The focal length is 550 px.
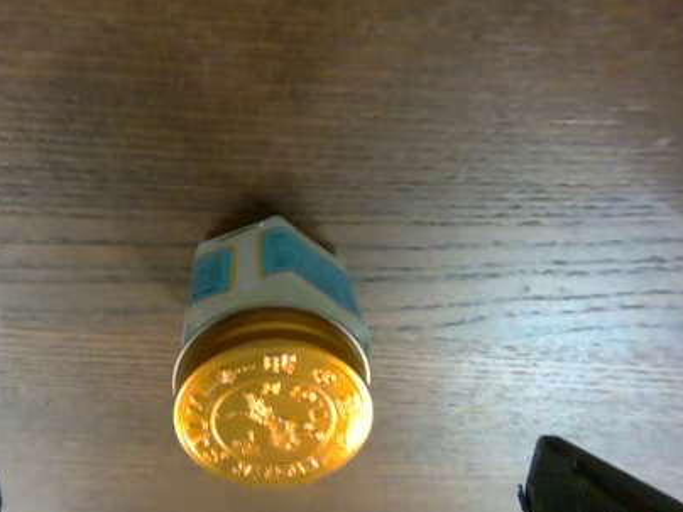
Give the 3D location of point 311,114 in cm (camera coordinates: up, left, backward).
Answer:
(3.3, 0.7, -13.0)

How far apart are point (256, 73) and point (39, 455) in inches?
5.49

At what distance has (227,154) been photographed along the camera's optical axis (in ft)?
0.429

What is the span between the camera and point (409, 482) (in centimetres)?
19.4

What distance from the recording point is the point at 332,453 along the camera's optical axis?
0.110 m

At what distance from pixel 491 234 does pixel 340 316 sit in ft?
0.193

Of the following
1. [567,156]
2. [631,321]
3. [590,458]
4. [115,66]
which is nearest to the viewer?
[590,458]

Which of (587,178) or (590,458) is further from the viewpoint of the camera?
(587,178)

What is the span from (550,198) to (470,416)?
0.247 ft

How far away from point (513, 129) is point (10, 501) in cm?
19.7

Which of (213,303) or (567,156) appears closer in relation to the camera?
(213,303)

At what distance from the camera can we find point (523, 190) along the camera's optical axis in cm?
14.7

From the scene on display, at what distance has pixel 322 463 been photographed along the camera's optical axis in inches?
4.35

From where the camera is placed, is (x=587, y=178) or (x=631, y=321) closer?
(x=587, y=178)

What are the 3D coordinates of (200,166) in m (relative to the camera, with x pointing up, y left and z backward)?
(0.022, 0.034, -0.131)

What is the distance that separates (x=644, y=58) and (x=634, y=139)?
19 millimetres

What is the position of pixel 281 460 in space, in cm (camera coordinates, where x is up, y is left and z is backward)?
(-4.1, 1.2, -10.8)

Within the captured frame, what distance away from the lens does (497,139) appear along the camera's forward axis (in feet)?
0.459

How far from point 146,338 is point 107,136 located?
5.9 centimetres

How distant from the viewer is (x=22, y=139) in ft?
0.398

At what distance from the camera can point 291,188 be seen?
0.450 ft

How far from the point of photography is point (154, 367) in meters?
0.156

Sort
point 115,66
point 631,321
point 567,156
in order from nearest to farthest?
1. point 115,66
2. point 567,156
3. point 631,321
